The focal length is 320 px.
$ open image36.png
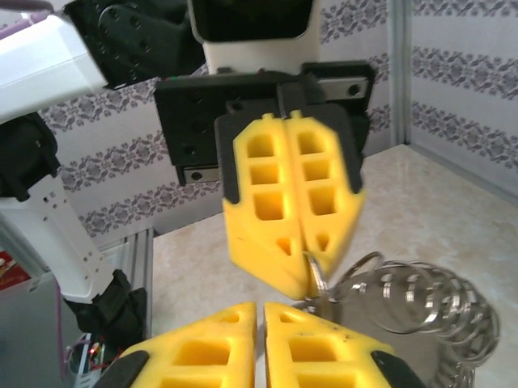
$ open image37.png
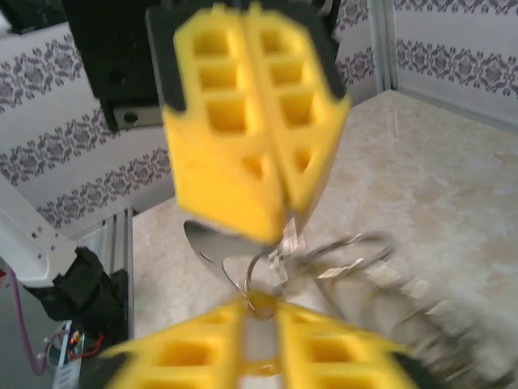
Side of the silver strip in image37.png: left.
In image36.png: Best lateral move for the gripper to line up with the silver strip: right.
